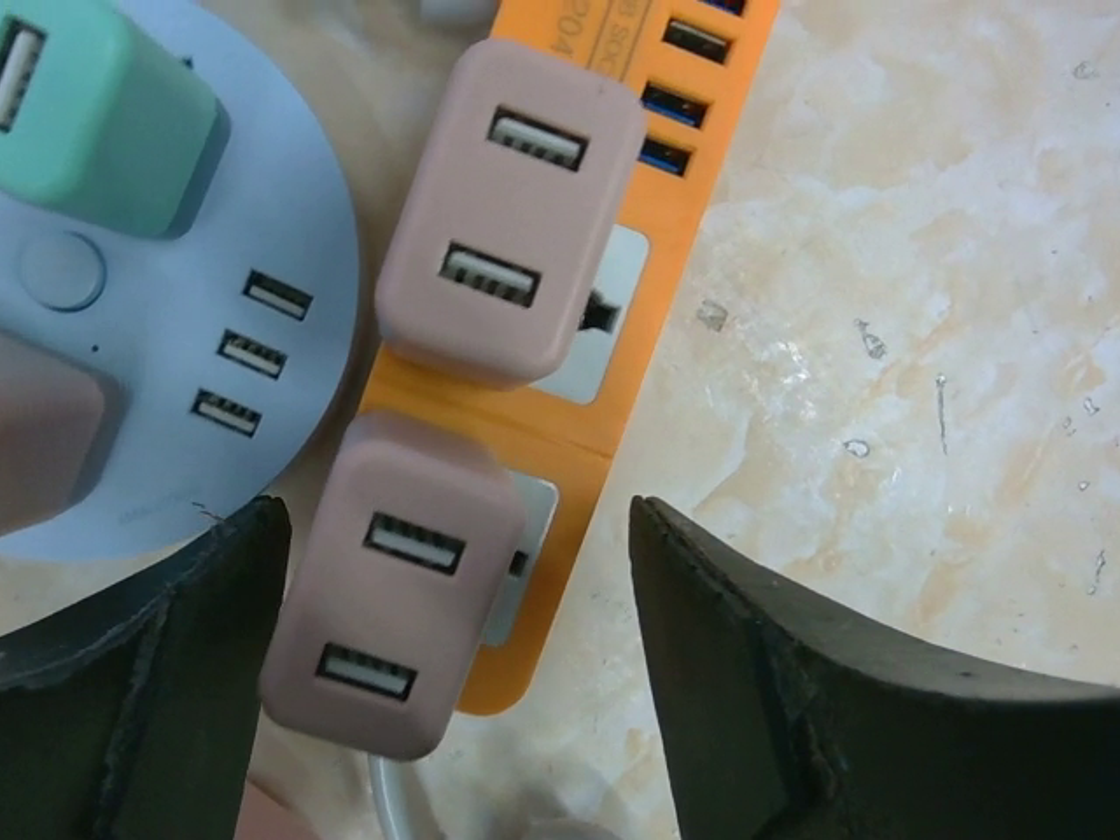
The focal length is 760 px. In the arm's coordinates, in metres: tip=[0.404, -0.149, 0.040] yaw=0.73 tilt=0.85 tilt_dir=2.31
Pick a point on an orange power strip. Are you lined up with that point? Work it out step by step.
Orange power strip: at (674, 44)
Going straight down, the gripper lands at: (456, 518)
Offset right in the image: about 0.041 m
Offset up in the image: about 0.089 m
Image right, in the arm's axes = (cos(yaw), sin(yaw)) = (cos(0.73), sin(0.73)) = (0.745, 0.667)
Image up, in the arm's axes = (-sin(yaw), cos(yaw)) = (-0.667, 0.745)
Move = offset right * image right + offset up * image up = 0.041 * (0.745, 0.667) + 0.089 * (-0.667, 0.745) = (-0.029, 0.094) m
Target = tip + move = (0.404, -0.149) + (-0.029, 0.094) = (0.375, -0.055) m
Length of the move = sqrt((-0.029)^2 + 0.094^2) = 0.098 m
Lined up (within 0.02 m)? 0.098 >= 0.02, so no
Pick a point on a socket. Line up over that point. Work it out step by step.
Socket: at (132, 305)
Going straight down, the gripper lands at: (456, 518)
Offset right in the image: about -0.059 m
Offset up in the image: about 0.041 m
Image right, in the arm's axes = (cos(yaw), sin(yaw)) = (cos(0.73), sin(0.73)) = (0.745, 0.667)
Image up, in the arm's axes = (-sin(yaw), cos(yaw)) = (-0.667, 0.745)
Move = offset right * image right + offset up * image up = -0.059 * (0.745, 0.667) + 0.041 * (-0.667, 0.745) = (-0.071, -0.009) m
Target = tip + move = (0.404, -0.149) + (-0.071, -0.009) = (0.333, -0.158) m
Length of the move = sqrt((-0.071)^2 + (-0.009)^2) = 0.072 m
Lined up before moving (within 0.02 m)? 0.072 >= 0.02, so no
